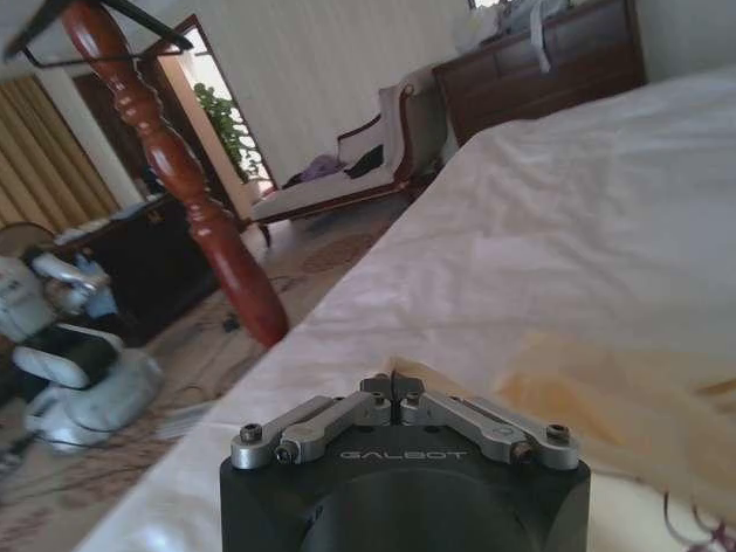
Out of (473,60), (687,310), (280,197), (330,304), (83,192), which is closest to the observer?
(687,310)

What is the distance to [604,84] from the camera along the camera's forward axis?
8.738 ft

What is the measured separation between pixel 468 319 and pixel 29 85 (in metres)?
5.555

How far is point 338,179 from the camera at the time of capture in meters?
3.515

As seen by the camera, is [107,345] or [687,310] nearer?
[687,310]

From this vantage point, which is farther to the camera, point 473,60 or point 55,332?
point 473,60

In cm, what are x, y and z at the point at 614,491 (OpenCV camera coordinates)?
(14.7, 12.9, 26.9)

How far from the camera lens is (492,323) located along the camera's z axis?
0.594m

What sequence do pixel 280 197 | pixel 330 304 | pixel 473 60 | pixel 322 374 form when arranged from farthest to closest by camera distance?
pixel 280 197
pixel 473 60
pixel 330 304
pixel 322 374

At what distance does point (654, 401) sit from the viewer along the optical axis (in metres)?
0.303

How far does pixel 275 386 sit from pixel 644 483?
484mm

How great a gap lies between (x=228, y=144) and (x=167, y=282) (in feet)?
9.721

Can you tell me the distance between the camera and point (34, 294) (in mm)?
2147

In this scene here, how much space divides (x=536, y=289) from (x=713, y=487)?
38.0 centimetres

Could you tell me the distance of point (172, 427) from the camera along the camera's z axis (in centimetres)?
195.5

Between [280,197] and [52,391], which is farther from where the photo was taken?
[280,197]

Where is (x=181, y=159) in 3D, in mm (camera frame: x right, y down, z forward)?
(-348, -218, 854)

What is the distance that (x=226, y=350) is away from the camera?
2472mm

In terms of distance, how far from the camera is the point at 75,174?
483.7cm

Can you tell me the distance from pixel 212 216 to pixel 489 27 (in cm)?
271.8

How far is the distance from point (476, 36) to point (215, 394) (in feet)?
8.661

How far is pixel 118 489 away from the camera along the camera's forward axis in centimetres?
170.6

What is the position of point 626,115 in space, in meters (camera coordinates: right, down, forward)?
(0.684, -0.426, 1.209)
